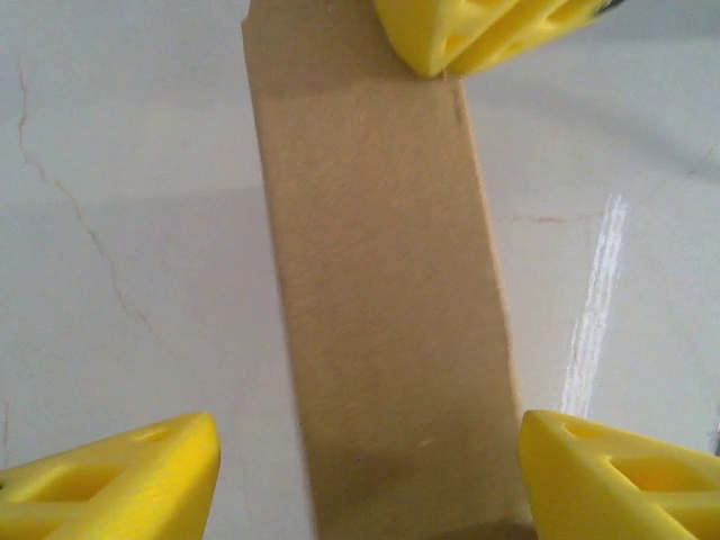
fingertip move to the cardboard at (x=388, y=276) - 0.5 cm right, 2.6 cm up and 2.3 cm forward.
